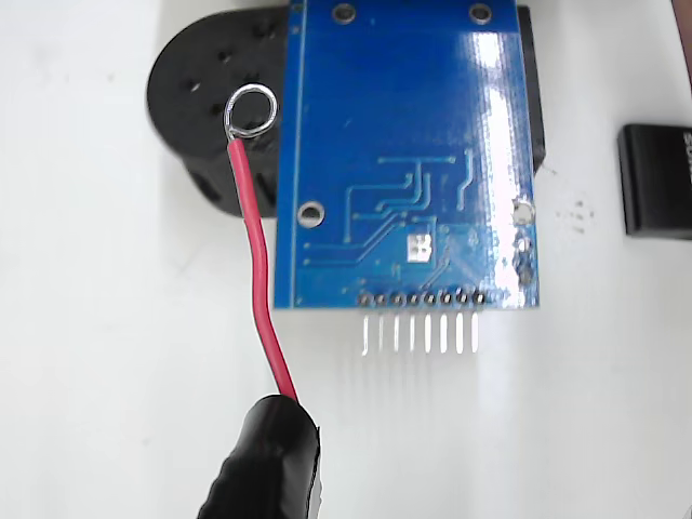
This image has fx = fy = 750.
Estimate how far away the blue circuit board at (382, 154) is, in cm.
25.8
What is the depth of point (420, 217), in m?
0.246
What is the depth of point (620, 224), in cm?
32.8
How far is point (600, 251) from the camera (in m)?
0.325
